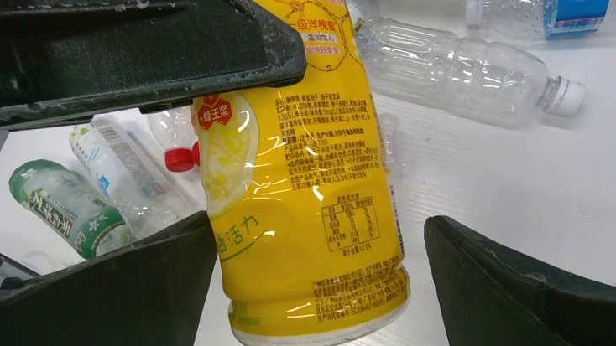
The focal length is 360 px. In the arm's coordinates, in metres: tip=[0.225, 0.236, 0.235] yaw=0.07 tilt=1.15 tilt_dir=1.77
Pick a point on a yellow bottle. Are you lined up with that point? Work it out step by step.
Yellow bottle: pixel (296, 177)
Where the gripper would land if it went straight down: (321, 221)
Gap right in the picture: about 0.007 m, ignoring height (the point only appears left of the landing spot because of the viewpoint)
Gap up in the picture: about 0.005 m
Picture right, in the arm's axes = (cos(yaw), sin(yaw)) = (cos(0.07), sin(0.07)) = (0.998, 0.070)
Picture up, in the arm's axes = (-sin(yaw), cos(yaw)) = (-0.070, 0.998)
Move = gap right * picture right + gap up * picture up = 0.007 * (0.998, 0.070) + 0.005 * (-0.070, 0.998) = (0.007, 0.005) m
Target = tip + move = (0.225, 0.236) + (0.007, 0.005) = (0.232, 0.241) m
Length of the move = sqrt(0.007^2 + 0.005^2) = 0.009 m
Lined up (within 0.02 m)? 0.009 < 0.02, so yes
